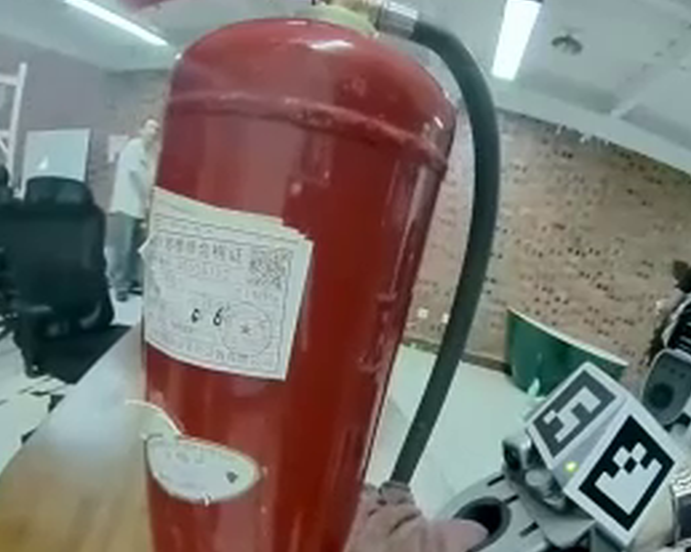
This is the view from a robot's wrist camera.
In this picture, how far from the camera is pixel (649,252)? 348.0 cm.
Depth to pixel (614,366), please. 312.5 cm.
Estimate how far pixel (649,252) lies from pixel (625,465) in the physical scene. 438.3 cm.
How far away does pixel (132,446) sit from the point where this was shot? 48.1 cm.
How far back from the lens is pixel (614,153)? 354.2 cm.
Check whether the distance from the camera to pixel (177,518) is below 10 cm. No.
